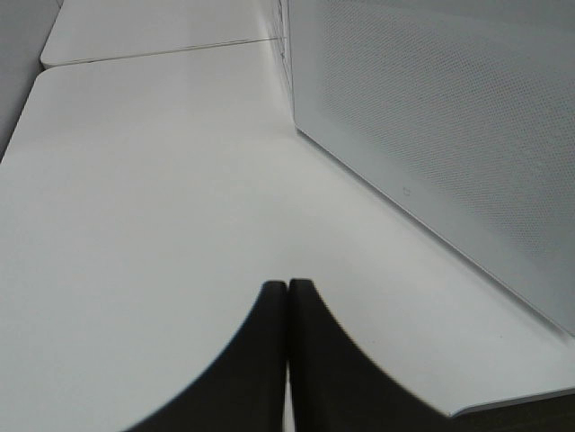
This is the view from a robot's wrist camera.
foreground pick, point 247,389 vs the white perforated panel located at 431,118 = point 247,389
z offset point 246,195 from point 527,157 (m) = 0.180
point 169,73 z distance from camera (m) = 0.643
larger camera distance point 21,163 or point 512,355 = point 21,163
